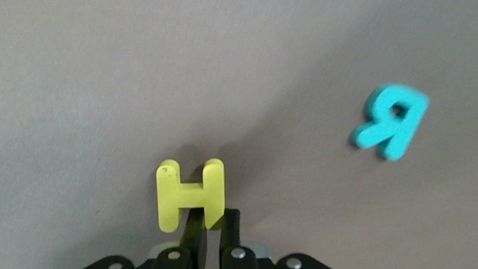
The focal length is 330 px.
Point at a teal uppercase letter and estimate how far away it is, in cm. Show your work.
Location: (395, 107)
Opposite edges: (378, 144), (406, 86)
Size in pixels = sqrt((406 - 378)^2 + (144 - 86)^2) = 64 px
Actual size ≈ 3.1 cm
Distance from the camera = focal length * actual size / size in pixels = 330 * 3.1 / 64 = 16.0 cm
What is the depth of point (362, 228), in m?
0.177
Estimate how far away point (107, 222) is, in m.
0.167
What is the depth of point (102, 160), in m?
0.163
